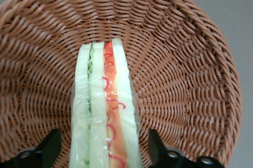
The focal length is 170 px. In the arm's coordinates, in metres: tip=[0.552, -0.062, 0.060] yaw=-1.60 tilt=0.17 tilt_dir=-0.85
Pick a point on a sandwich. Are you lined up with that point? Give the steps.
Sandwich: pixel (103, 117)
Spot straight below the gripper: (105, 134)
Error right in the image ≈ -0.004 m
Error up in the image ≈ 0.027 m
Image right, in the arm's axes = (cos(yaw), sin(yaw)) = (cos(-1.60), sin(-1.60)) = (-0.029, -1.000)
Image up, in the arm's axes = (-sin(yaw), cos(yaw)) = (1.000, -0.029)
Move = error right * image right + error up * image up = -0.004 * (-0.029, -1.000) + 0.027 * (1.000, -0.029) = (0.027, 0.003) m
Target = tip + move = (0.552, -0.062) + (0.027, 0.003) = (0.579, -0.059) m
Length of the move = sqrt(0.027^2 + 0.003^2) = 0.027 m
Lined up (within 0.02 m)? 0.027 >= 0.02, so no
